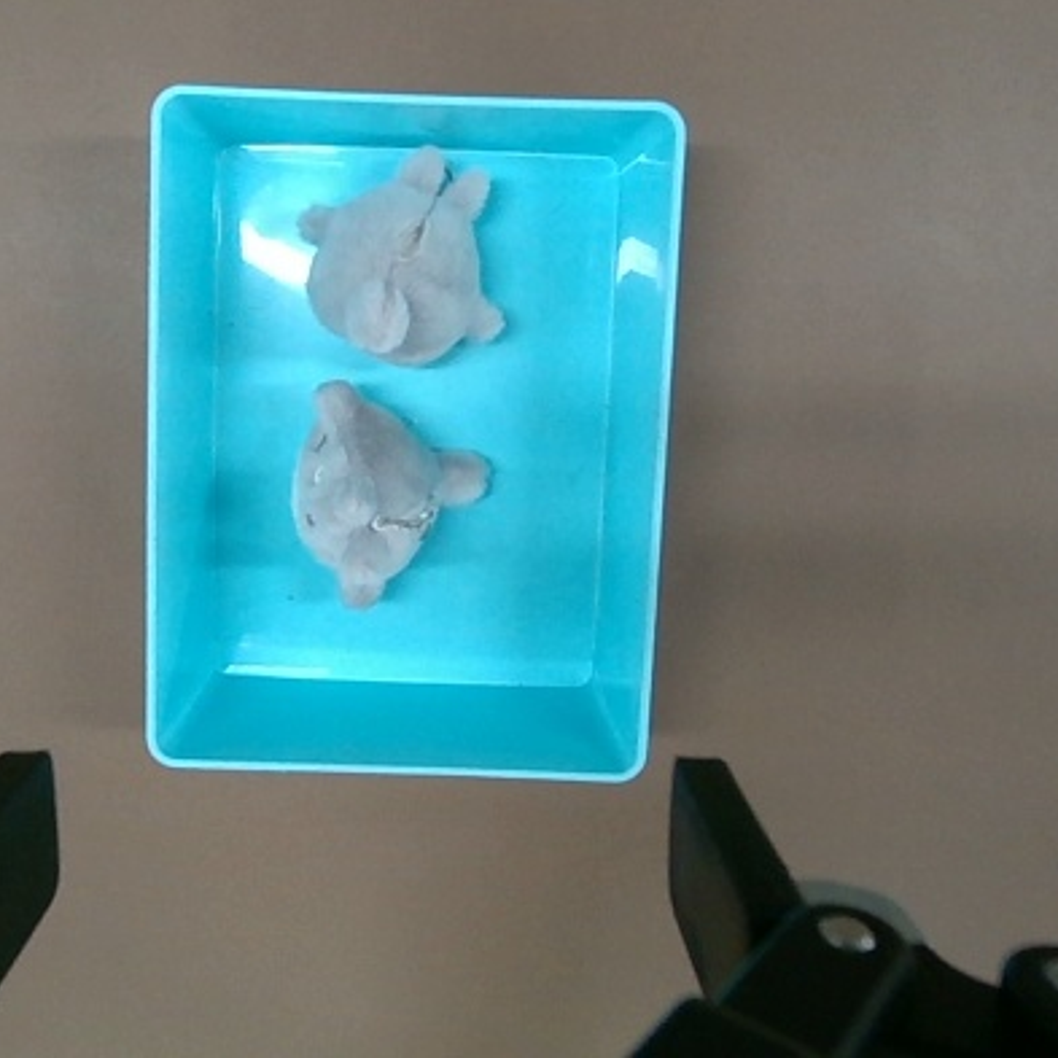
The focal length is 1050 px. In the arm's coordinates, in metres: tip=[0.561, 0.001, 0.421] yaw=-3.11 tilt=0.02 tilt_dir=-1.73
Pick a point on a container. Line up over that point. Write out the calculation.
Container: at (410, 109)
Going straight down, the gripper lands at: (406, 499)
Offset right in the picture ≈ 0.007 m
Offset up in the picture ≈ 0.184 m
Picture right, in the arm's axes = (cos(yaw), sin(yaw)) = (cos(-3.11), sin(-3.11)) = (-1.000, -0.032)
Picture up, in the arm's axes = (-sin(yaw), cos(yaw)) = (0.032, -1.000)
Move = offset right · picture right + offset up · picture up = 0.007 · (-1.000, -0.032) + 0.184 · (0.032, -1.000) = (-0.001, -0.184) m
Goal = tip + move = (0.561, 0.001) + (-0.001, -0.184) = (0.560, -0.183) m
Length of the move = √((-0.001)² + (-0.184)²) = 0.184 m
Lined up before moving (within 0.02 m)? 0.184 ≥ 0.02, so no
